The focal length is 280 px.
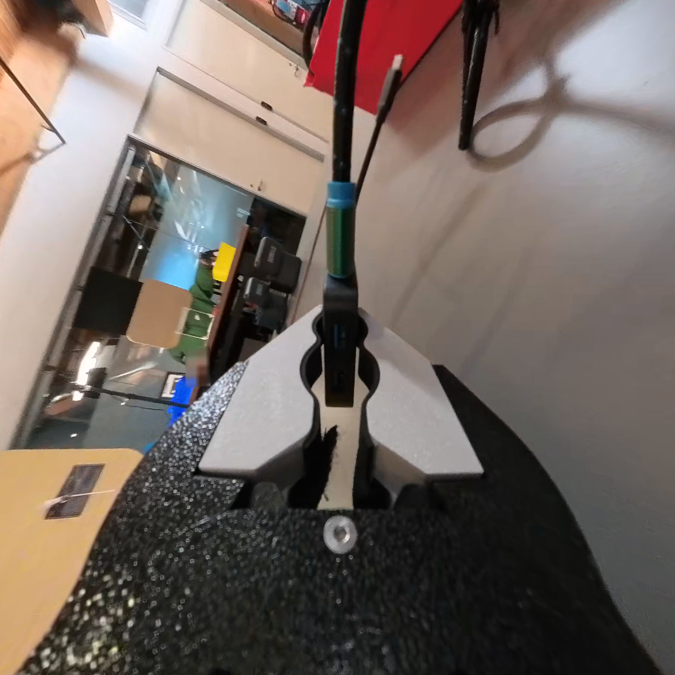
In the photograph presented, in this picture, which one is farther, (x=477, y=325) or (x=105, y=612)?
(x=477, y=325)

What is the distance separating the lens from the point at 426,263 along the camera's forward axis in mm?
193

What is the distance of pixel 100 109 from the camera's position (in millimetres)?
3214

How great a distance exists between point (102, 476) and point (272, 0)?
13.010 ft

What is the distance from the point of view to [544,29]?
15.4 centimetres

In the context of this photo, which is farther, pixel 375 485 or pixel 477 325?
pixel 375 485

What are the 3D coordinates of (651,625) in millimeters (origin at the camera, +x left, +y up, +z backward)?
(-75, -69, -68)

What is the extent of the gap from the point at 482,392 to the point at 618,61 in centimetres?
14.3

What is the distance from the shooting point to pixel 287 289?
1.916 ft

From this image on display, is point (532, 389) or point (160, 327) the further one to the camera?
point (160, 327)

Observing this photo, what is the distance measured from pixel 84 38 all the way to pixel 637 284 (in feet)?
17.653

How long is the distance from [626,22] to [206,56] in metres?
5.303

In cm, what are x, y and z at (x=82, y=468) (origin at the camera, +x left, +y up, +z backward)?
(36.8, -18.9, -40.9)

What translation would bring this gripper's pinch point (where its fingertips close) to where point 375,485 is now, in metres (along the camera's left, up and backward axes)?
(-0.022, -0.103, -0.016)

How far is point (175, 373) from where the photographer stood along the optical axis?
2.468 metres

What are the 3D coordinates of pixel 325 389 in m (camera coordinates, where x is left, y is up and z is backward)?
(0.005, -0.023, -0.124)

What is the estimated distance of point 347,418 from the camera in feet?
0.756

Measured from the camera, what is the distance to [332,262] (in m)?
0.113

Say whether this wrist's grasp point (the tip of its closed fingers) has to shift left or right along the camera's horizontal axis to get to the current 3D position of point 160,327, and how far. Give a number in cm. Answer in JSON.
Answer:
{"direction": "left", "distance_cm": 95.2}

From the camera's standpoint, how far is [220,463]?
0.212 ft

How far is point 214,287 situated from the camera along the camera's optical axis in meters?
2.270

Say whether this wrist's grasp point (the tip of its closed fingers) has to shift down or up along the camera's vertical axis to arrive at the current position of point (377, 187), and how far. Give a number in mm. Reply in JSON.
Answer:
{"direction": "up", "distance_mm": 152}

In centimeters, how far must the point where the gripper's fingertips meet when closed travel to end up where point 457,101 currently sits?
19.7

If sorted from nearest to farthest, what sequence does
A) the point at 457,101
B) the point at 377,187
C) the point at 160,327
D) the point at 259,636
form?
the point at 259,636, the point at 457,101, the point at 377,187, the point at 160,327

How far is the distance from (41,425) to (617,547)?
4.667m

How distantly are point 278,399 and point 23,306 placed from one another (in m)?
4.341

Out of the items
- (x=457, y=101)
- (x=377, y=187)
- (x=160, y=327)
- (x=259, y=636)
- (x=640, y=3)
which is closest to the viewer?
(x=259, y=636)
